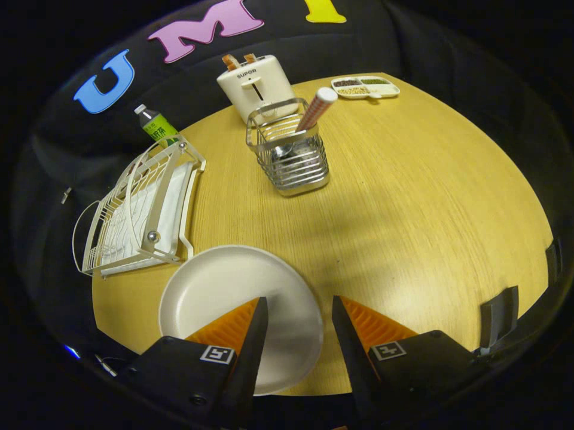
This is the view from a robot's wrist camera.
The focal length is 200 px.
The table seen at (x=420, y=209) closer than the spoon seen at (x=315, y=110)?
No.

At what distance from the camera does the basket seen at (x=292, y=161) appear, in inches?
7.9in.

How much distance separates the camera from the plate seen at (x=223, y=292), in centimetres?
20.0cm.

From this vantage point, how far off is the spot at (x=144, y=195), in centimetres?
37.1cm.

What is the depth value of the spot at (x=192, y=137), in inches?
18.9in.

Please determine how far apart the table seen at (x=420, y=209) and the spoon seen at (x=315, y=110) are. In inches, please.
6.1in.

